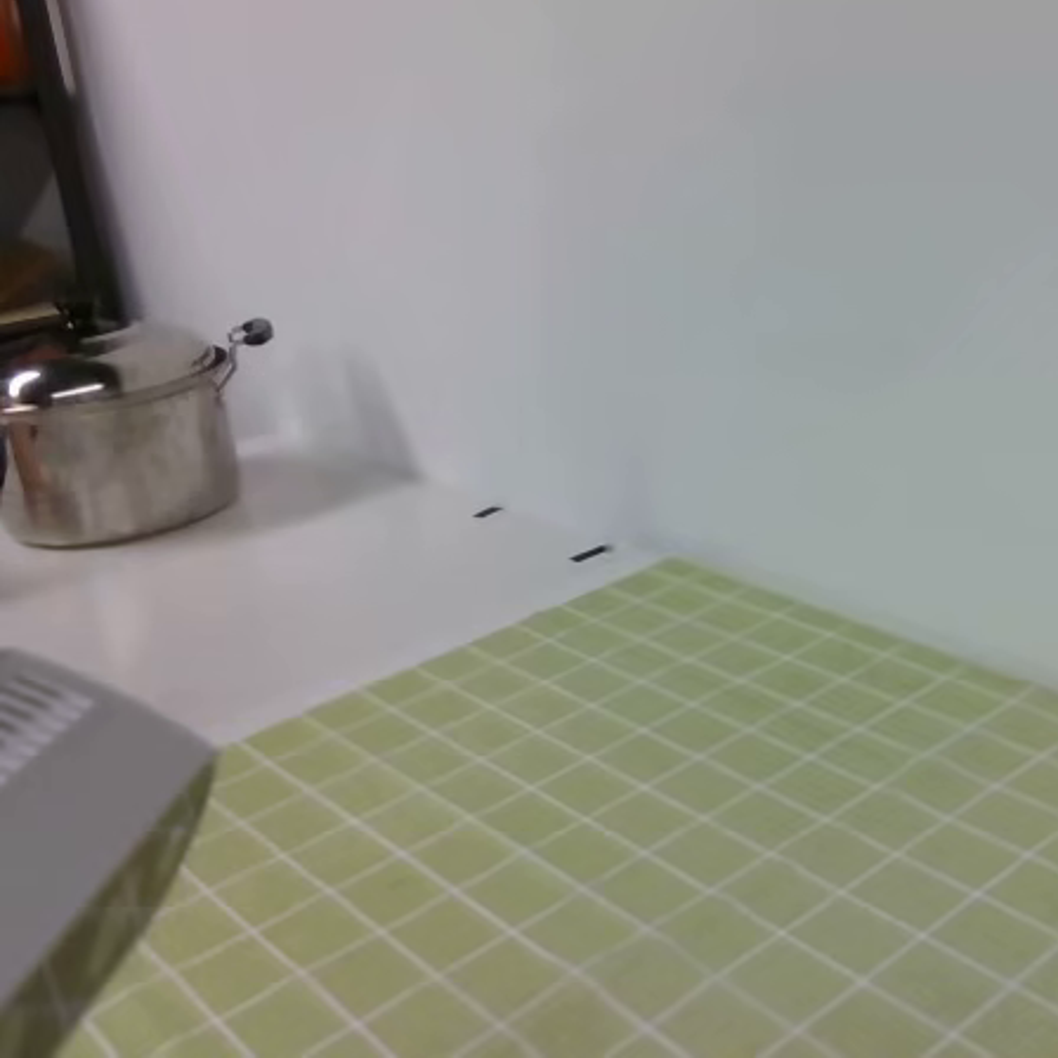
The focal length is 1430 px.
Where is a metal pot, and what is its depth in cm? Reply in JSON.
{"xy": [119, 433], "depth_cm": 117.3}
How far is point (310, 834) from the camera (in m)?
0.737
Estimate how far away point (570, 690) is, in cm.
87.1
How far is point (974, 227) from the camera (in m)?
0.779
